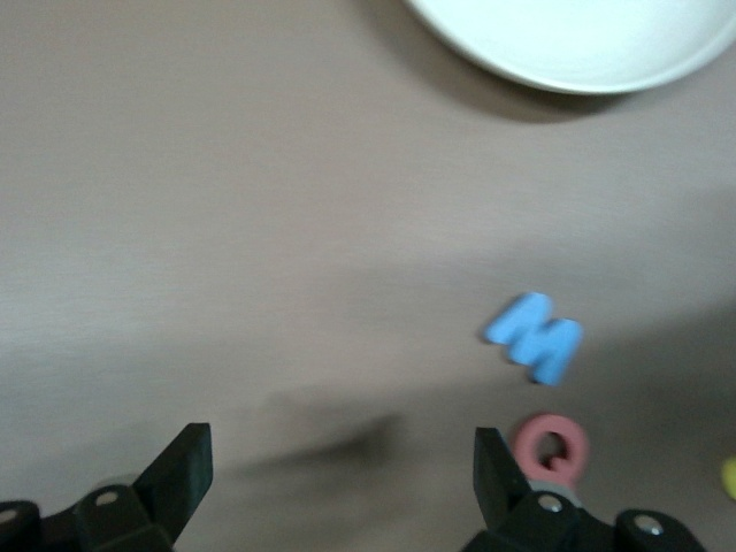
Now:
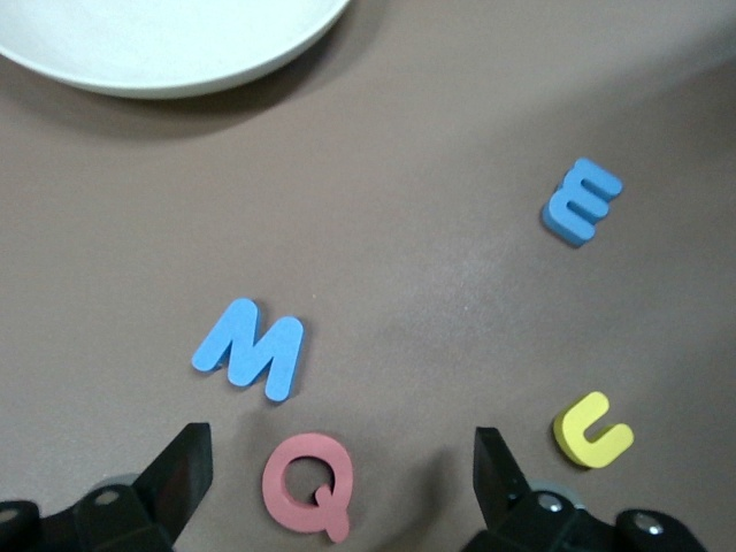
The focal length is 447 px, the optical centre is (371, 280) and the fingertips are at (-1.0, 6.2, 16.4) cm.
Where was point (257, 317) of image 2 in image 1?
[551, 315]
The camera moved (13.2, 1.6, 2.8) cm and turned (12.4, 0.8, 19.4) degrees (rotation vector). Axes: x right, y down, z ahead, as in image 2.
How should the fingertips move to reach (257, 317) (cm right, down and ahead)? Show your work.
Same point in image 1: (551, 315)
Lens distortion: small
Without the rotation = (551, 315) rotated by (-12.4, -0.8, -19.4) degrees = (566, 350)
Disparity in x = 566 - 257 = 309 px
Pixels from centre = 566 - 371 = 195 px
Depth = (focal length * move right - pixels from centre * move ahead) / disparity = (447 * 13.2 - 195 * 2.8) / 309 = (5900.4 - 546) / 309 = 5354.4 / 309 = 17.3 cm
Right of the camera = (x - centre x) * depth / focal length = (257 - 371) * 17.3 / 447 = -4.4 cm
Down from the camera = (y - centre y) * depth / focal length = (317 - 280) * 17.3 / 447 = 1.4 cm
Offset = (right, down, depth) - fingertips = (-4.4, 1.4, 17.3) - (-1.0, 6.2, 16.4) = (-3.4, -4.8, 0.9) cm
Between the fingers? no
